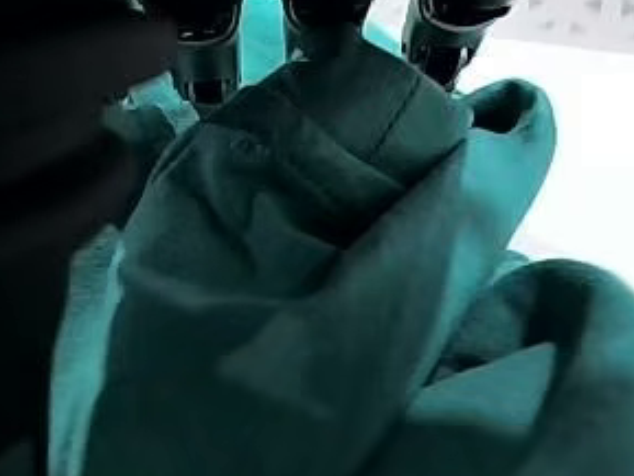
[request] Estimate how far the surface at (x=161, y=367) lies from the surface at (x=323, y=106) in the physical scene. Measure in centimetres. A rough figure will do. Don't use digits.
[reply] five centimetres
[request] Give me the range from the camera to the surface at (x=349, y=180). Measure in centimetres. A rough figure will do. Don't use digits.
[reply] eleven centimetres
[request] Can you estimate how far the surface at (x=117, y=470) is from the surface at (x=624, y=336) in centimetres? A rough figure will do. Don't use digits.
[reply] six centimetres
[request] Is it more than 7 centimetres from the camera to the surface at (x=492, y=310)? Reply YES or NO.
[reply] YES
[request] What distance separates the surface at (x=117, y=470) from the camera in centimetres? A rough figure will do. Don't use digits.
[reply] eight centimetres
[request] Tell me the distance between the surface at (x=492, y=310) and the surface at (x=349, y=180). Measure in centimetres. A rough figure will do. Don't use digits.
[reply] three centimetres
